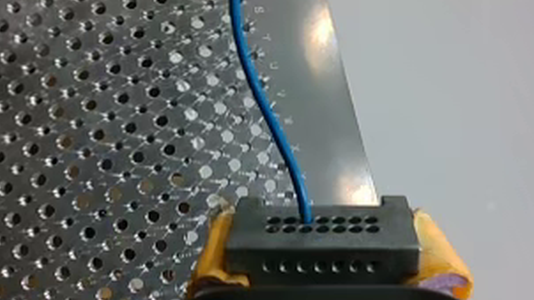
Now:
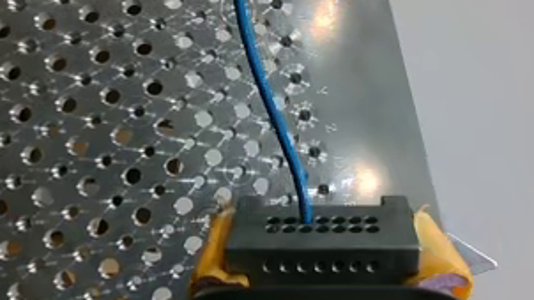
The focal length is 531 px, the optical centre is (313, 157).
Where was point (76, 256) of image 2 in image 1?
[80, 286]
